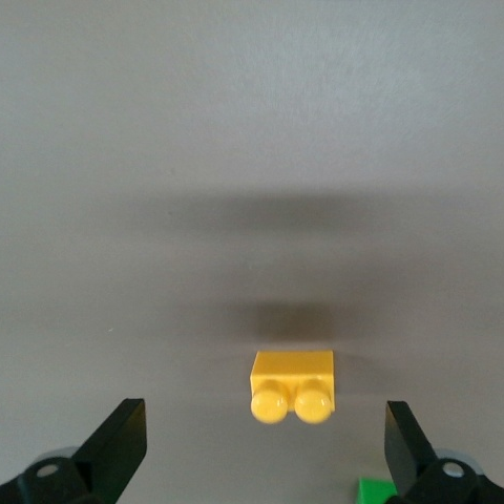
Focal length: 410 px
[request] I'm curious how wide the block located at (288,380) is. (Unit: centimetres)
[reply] 6.0 cm
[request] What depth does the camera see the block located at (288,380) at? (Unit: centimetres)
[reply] 29.5 cm
